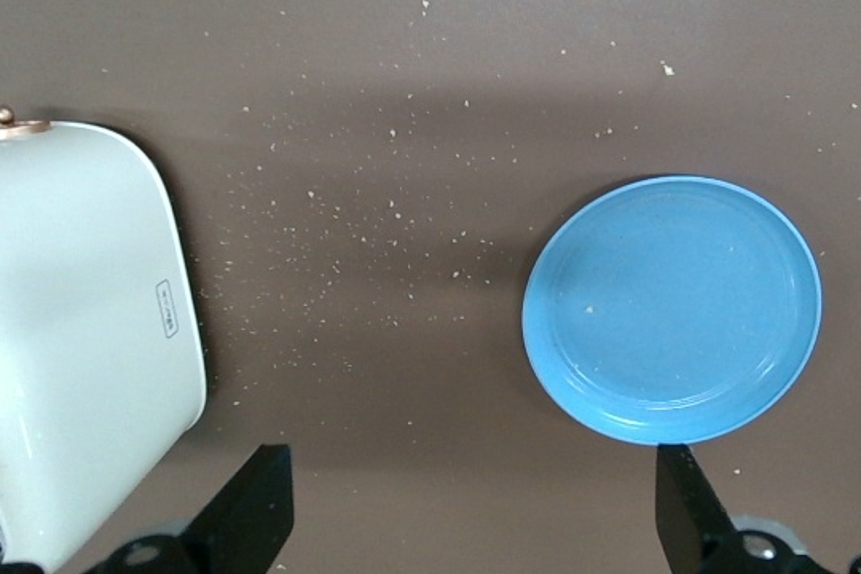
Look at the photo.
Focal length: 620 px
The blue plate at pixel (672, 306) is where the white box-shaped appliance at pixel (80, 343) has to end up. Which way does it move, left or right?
right
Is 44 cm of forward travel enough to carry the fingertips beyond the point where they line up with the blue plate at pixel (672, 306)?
yes
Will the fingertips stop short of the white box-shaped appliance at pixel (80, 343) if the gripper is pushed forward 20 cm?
no
